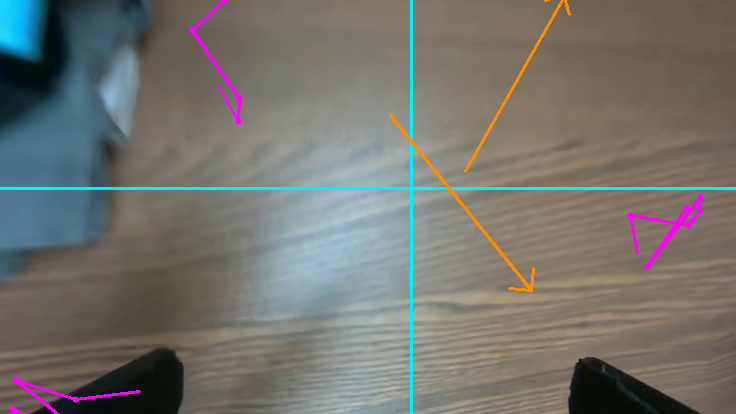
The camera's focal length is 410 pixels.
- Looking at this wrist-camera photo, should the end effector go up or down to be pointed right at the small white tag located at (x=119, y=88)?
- Up.
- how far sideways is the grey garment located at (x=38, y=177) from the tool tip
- 6.4 in left.
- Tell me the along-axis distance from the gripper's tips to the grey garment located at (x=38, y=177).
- 4.4 in.
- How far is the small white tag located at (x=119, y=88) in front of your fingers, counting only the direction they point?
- 7.0 in.
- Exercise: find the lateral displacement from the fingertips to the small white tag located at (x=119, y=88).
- 5.9 in left.
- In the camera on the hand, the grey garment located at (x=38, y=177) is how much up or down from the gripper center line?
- 0.3 in up.
